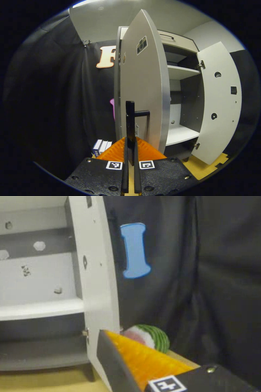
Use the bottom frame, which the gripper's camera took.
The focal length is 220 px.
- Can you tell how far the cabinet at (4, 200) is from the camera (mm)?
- ~585 mm
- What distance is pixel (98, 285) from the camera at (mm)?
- ~470 mm
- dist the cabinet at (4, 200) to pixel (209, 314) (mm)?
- ~1278 mm
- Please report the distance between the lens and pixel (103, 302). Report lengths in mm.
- ~458 mm
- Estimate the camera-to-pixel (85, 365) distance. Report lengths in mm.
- ~757 mm
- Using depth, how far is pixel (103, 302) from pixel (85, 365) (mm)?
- ~420 mm
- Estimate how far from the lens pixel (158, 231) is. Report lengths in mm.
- ~1132 mm
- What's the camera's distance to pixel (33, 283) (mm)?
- ~854 mm
